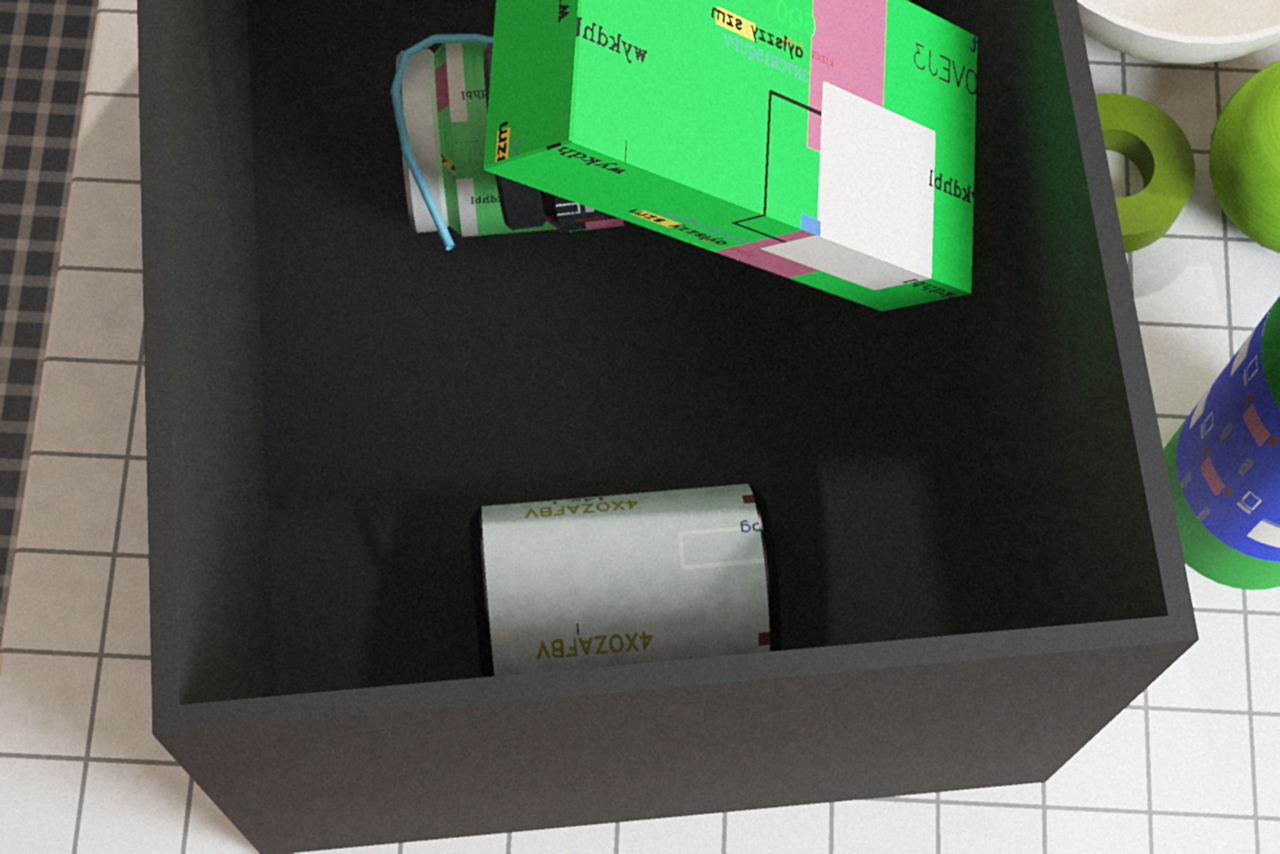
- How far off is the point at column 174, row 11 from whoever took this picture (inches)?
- 28.0 in
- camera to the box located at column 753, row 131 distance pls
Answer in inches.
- 25.7 in
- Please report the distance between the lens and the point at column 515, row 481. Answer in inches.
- 33.9 in
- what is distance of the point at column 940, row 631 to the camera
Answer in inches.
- 33.3 in
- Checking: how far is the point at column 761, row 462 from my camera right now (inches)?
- 34.1 in
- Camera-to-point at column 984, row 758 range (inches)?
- 30.2 in
